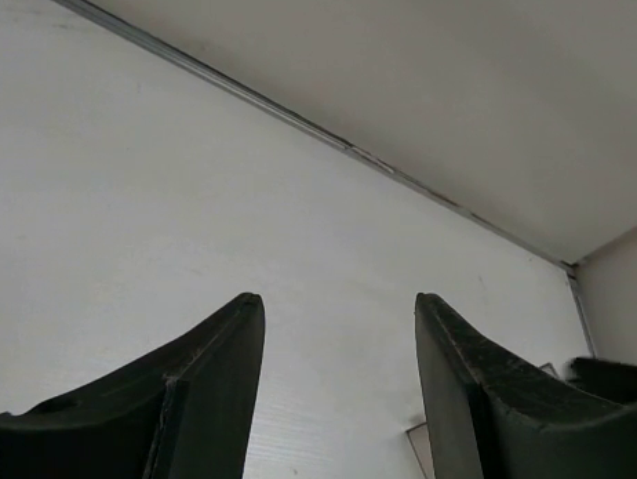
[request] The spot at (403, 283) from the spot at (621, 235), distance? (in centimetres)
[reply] approximately 52.3 centimetres
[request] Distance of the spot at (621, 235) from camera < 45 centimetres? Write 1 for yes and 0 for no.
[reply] 0
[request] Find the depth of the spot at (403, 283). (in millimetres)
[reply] approximately 696 millimetres
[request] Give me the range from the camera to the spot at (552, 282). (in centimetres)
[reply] approximately 92.6 centimetres
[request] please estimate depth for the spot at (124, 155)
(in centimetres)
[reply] approximately 55.2 centimetres
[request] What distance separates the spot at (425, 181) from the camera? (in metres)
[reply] approximately 0.855 metres
